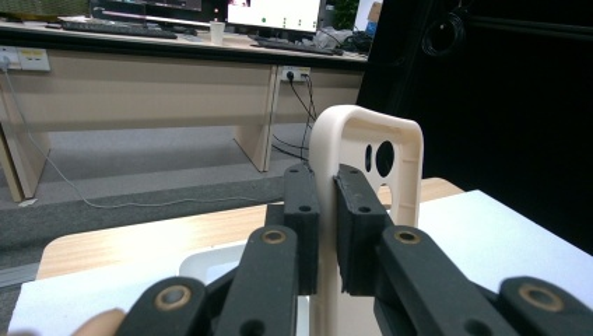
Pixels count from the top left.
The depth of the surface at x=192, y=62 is 1.40 metres.
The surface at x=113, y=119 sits 1.39 metres from the camera.
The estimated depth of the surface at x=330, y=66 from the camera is 1.51 metres.
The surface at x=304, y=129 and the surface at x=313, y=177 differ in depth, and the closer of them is the surface at x=313, y=177.
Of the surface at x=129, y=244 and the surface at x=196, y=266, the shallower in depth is the surface at x=196, y=266.
